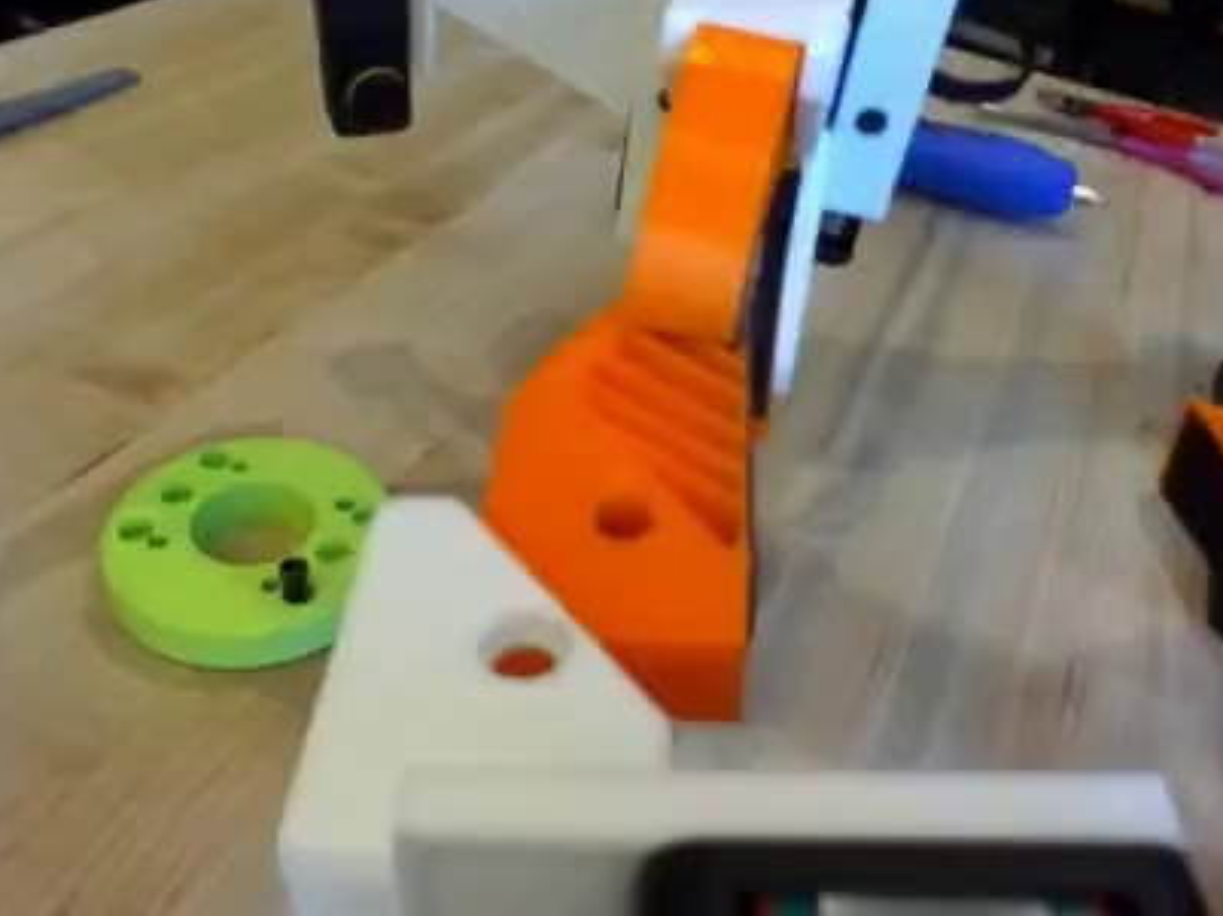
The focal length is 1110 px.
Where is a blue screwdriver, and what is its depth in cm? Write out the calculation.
Position in the image: (972, 168)
Edges: (993, 217), (1015, 138)
Apparent size = √((1015 - 993)² + (217 - 138)²) = 82 px
Real size ≈ 4.7 cm
Distance = focal length · real size / apparent size = 1110 · 4.7 / 82 = 63.6 cm
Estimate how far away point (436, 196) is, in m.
0.587
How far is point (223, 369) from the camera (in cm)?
44.3
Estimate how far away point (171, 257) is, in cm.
50.2
